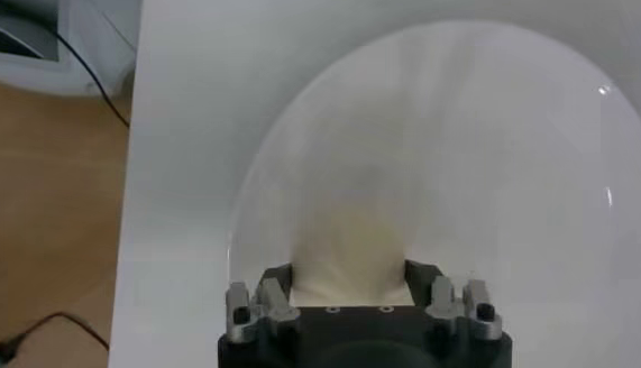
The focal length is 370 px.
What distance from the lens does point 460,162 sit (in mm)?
247

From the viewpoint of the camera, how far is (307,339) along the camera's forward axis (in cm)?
14.3

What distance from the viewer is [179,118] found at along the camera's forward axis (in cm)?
23.0

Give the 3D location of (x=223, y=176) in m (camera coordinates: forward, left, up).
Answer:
(0.235, 0.060, 0.005)

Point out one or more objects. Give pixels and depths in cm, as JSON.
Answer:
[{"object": "steamed baozi", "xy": [349, 260], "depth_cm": 25.1}]

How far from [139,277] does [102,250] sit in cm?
80.9

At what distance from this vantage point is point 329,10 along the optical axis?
235 mm

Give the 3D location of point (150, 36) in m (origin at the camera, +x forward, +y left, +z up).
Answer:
(0.225, 0.101, 0.088)

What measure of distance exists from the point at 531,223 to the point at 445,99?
0.11m

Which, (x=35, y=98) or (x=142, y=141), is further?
(x=35, y=98)

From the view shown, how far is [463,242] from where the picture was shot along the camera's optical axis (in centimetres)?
25.3

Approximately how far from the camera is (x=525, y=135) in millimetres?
249

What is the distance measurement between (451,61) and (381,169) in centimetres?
8.2

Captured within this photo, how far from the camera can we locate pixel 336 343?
0.14 metres

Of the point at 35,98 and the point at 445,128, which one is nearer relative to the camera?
the point at 445,128

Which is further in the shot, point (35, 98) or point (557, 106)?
point (35, 98)

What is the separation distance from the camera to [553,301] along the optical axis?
26.3 cm

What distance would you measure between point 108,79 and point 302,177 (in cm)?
69.5
